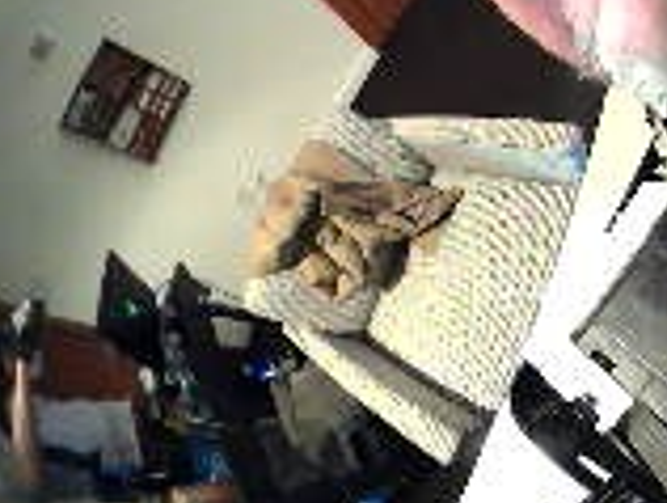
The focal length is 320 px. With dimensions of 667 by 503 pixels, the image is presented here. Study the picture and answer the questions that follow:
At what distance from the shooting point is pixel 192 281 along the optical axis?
1.291 m

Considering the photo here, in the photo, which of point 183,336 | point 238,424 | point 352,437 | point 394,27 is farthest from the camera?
point 394,27

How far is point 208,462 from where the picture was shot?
2.421ft

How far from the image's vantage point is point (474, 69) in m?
1.586

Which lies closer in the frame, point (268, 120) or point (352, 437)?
point (352, 437)

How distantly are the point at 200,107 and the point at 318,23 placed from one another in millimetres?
1016

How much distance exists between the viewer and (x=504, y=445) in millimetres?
321

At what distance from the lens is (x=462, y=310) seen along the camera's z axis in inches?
30.14

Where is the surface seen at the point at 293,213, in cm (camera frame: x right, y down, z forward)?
(-9.8, -9.1, 80.0)

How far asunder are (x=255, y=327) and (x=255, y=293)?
1730mm

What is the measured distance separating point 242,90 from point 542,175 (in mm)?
2024

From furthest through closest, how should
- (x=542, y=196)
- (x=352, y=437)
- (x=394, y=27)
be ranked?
(x=394, y=27), (x=352, y=437), (x=542, y=196)

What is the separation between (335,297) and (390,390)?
0.932 ft

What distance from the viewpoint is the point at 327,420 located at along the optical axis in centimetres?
107.9

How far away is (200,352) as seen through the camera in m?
0.959

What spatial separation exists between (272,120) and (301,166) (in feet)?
5.083

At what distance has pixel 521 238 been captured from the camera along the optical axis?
69.5cm

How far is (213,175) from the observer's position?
2.176 metres

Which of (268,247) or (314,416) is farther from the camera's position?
(314,416)

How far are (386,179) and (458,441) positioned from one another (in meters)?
0.725

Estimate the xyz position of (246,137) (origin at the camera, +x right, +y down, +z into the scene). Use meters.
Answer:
(-0.619, -0.758, 2.207)

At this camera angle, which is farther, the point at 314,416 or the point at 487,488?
the point at 314,416

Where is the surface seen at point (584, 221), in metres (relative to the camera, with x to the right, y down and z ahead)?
(0.307, -0.044, 0.312)
